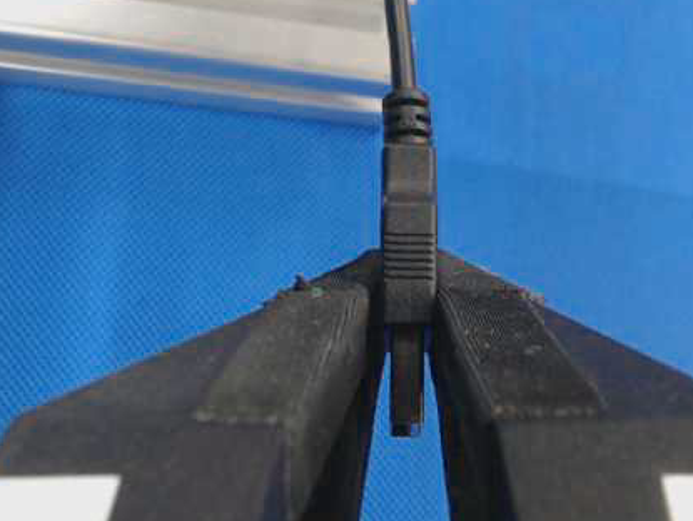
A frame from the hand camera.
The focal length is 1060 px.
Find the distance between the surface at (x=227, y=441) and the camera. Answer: Somewhere near 7.5 centimeters.
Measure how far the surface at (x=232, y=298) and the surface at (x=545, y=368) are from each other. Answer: Looks like 14.5 centimeters.
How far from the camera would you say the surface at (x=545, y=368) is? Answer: It's about 9.2 centimeters away.
